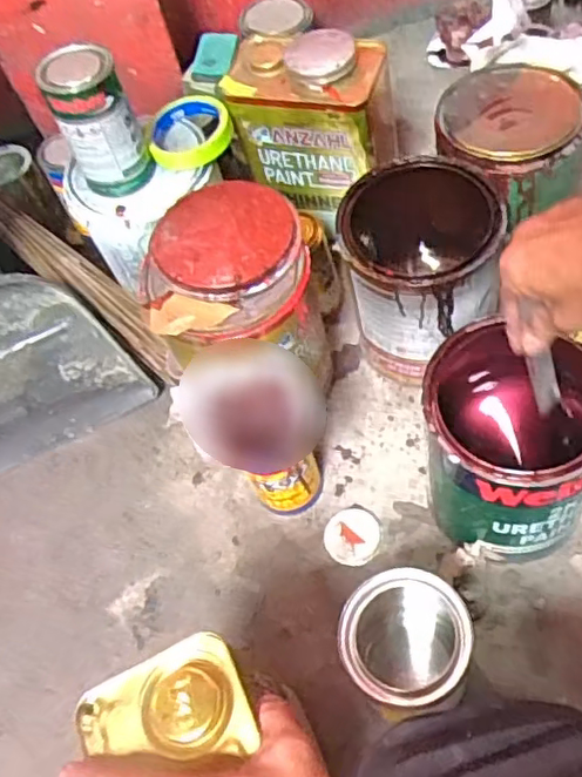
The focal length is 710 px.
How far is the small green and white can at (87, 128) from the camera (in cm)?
67.5
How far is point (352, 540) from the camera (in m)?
0.73
